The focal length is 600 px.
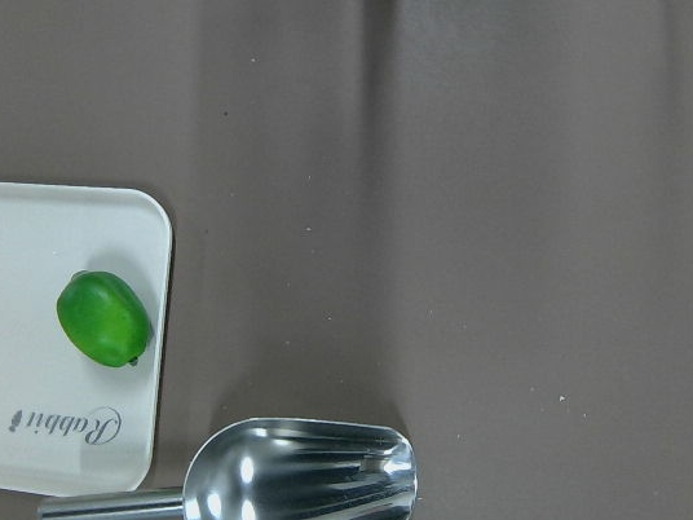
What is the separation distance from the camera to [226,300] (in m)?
0.42

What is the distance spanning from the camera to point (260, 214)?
42.5cm

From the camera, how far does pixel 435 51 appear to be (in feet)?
1.36

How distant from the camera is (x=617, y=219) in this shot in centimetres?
39.3

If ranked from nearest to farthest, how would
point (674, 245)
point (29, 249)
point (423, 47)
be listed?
point (674, 245), point (423, 47), point (29, 249)

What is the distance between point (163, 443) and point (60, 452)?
0.08 meters

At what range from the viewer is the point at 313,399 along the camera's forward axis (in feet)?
1.35

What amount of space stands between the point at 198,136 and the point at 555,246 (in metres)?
0.26

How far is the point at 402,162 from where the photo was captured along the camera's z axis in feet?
1.36

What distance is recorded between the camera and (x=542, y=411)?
0.39 meters

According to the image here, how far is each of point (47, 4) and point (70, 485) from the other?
362mm

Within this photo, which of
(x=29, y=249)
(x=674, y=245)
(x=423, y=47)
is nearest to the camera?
(x=674, y=245)

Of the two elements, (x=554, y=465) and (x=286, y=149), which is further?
(x=286, y=149)

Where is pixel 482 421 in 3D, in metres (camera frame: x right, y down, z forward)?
(0.090, 0.107, 0.397)

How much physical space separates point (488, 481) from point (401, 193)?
20.0 centimetres

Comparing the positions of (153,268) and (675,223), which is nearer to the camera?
(675,223)

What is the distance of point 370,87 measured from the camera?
420 mm

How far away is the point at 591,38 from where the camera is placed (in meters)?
0.40

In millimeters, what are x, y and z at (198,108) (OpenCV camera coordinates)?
(-108, -111, 436)

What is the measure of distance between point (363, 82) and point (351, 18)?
48mm

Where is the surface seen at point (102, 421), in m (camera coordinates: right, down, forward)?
(-0.175, 0.116, 0.430)

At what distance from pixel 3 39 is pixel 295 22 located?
0.23 metres
